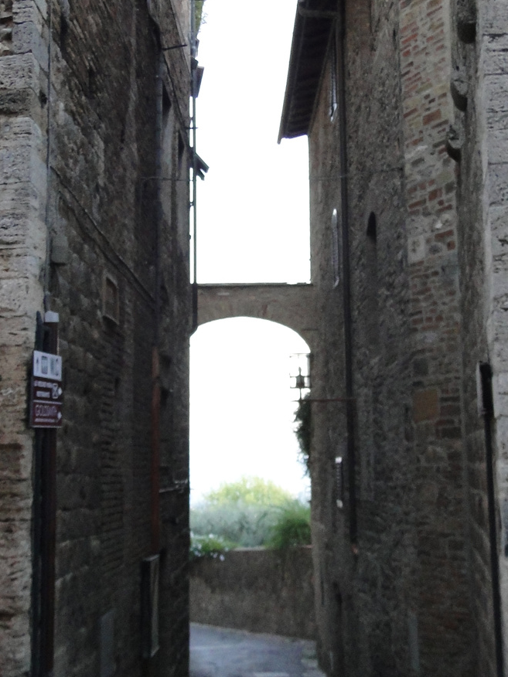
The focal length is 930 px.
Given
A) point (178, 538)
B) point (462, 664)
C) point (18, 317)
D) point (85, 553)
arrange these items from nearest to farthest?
point (18, 317)
point (85, 553)
point (462, 664)
point (178, 538)

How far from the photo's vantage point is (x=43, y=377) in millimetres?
4903

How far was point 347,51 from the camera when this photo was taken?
11394 millimetres

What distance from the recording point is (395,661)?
8.51 metres

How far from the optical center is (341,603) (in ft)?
38.7

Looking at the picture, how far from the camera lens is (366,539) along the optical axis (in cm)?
993

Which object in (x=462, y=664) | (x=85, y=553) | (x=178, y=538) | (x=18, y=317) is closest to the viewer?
(x=18, y=317)

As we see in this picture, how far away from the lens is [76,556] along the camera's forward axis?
5.64 meters

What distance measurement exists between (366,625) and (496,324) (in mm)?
6402

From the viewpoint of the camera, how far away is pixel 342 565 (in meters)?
11.7

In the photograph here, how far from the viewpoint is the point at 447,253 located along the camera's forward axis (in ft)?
25.0

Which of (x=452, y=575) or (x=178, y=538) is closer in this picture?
(x=452, y=575)

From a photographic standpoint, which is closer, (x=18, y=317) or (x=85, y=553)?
(x=18, y=317)

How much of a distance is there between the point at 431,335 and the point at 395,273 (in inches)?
43.4

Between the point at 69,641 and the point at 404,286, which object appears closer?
the point at 69,641

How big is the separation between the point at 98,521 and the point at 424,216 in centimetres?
372

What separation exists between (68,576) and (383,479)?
4308mm

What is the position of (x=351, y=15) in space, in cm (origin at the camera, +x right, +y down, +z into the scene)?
(117, -387, 1111)

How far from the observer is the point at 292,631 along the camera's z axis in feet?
58.4

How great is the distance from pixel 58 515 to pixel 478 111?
3.14m

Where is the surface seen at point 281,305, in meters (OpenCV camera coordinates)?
(0.51, -0.60, 16.87)

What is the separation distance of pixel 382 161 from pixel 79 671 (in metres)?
5.73

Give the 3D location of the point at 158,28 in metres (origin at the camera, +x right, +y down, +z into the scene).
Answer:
(-0.96, -3.16, 9.54)
